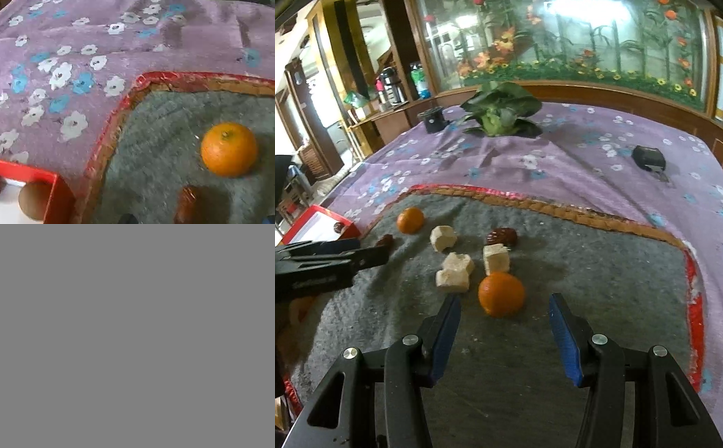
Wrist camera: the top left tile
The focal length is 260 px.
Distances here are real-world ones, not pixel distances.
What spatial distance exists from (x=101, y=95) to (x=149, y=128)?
5.9 cm

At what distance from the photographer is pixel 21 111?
0.701 feet

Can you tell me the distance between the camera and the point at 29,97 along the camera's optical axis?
0.734 ft

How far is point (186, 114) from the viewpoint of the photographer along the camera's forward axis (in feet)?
0.580

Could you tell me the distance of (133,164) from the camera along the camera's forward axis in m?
0.158

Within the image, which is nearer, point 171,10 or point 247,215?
point 247,215

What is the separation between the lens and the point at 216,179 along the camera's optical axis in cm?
14.5

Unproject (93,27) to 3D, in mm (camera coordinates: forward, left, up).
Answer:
(291, 55, 100)

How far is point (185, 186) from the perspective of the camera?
0.135m

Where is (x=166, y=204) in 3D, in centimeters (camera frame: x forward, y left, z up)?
(13.9, -1.6, -5.2)

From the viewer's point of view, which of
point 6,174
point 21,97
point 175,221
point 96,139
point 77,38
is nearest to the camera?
point 175,221

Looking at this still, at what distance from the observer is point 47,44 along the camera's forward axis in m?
0.279

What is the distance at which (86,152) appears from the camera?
6.95 inches

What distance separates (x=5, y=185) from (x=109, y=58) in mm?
144

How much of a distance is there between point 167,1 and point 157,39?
10.0 cm

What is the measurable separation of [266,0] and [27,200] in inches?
14.95

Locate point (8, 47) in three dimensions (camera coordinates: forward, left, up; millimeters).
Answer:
(293, 168, 87)

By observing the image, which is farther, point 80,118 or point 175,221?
point 80,118

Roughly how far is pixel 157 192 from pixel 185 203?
23mm

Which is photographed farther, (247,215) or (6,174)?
(6,174)

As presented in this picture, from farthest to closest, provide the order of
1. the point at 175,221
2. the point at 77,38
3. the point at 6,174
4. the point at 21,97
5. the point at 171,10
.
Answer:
the point at 171,10 > the point at 77,38 > the point at 21,97 > the point at 6,174 > the point at 175,221

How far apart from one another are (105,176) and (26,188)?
0.050m

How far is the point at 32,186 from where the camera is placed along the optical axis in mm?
139
